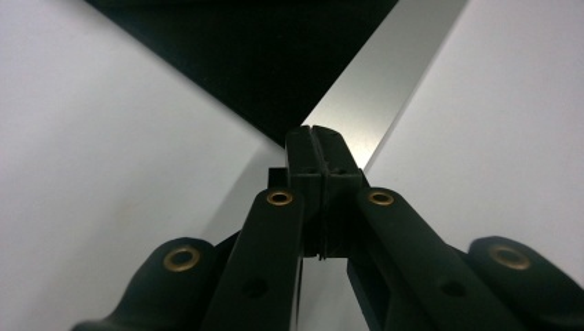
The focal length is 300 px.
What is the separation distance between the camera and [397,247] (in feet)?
0.198

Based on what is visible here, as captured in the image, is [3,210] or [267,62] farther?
[267,62]

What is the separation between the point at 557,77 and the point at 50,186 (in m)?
0.241

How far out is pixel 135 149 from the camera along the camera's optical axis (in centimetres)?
10.1

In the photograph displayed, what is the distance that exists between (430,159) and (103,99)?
5.06 inches

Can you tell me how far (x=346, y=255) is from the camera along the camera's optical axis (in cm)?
8.6

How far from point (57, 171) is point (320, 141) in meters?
0.084

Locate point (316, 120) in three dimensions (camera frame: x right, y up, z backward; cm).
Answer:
(0.9, 1.7, -11.1)

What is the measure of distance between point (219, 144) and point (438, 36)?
128 mm

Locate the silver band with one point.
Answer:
(372, 97)

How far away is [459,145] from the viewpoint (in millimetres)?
133

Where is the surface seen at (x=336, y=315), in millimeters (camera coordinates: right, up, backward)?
(14, -48, -96)

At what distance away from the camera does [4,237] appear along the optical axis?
0.084 m

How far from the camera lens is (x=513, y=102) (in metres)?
0.150

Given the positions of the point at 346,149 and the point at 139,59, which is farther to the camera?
the point at 139,59

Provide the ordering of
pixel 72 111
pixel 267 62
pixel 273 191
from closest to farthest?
1. pixel 273 191
2. pixel 72 111
3. pixel 267 62

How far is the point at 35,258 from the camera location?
84 millimetres

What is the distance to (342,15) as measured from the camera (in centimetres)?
14.3
